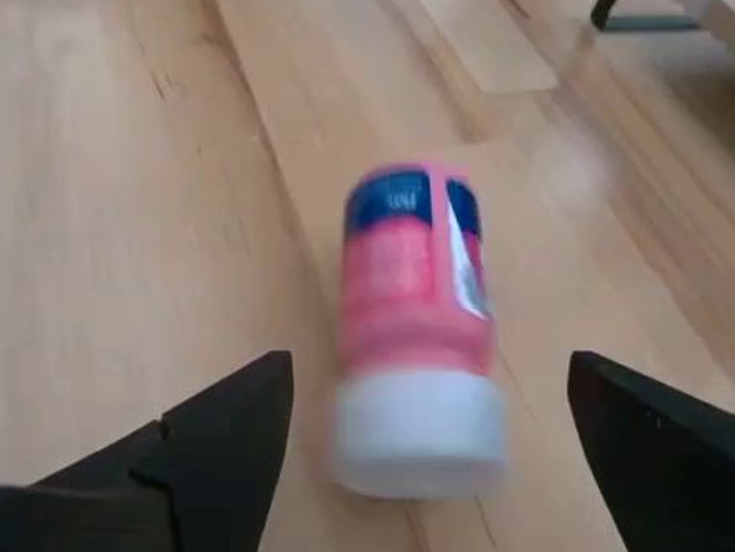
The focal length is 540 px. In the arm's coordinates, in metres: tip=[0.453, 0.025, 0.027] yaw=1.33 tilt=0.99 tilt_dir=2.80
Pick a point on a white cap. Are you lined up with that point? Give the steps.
White cap: at (417, 446)
Going straight down, the gripper lands at: (439, 370)
Offset right in the image ≈ -0.005 m
Offset up in the image ≈ -0.015 m
Image right, in the arm's axes = (cos(yaw), sin(yaw)) = (cos(1.33), sin(1.33)) = (0.238, 0.971)
Image up, in the arm's axes = (-sin(yaw), cos(yaw)) = (-0.971, 0.238)
Move = offset right · image right + offset up · image up = -0.005 · (0.238, 0.971) + (-0.015) · (-0.971, 0.238) = (0.013, -0.008) m
Goal = tip + move = (0.453, 0.025) + (0.013, -0.008) = (0.466, 0.017) m
Length of the move = √(0.013² + (-0.008)²) = 0.015 m
Lined up (within 0.02 m)? 0.015 < 0.02, so yes
